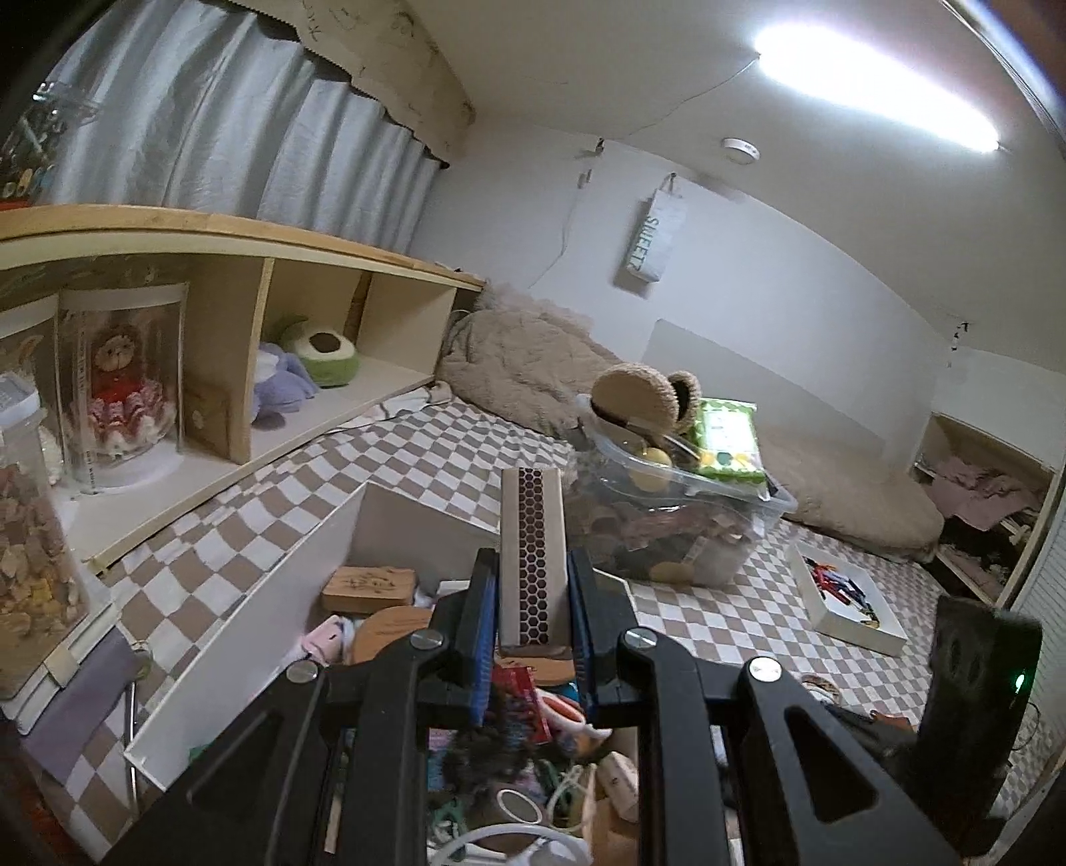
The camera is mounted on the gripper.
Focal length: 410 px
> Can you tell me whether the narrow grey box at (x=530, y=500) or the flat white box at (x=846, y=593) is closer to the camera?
narrow grey box
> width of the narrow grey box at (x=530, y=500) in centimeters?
1.8
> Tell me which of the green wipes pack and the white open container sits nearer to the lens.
white open container
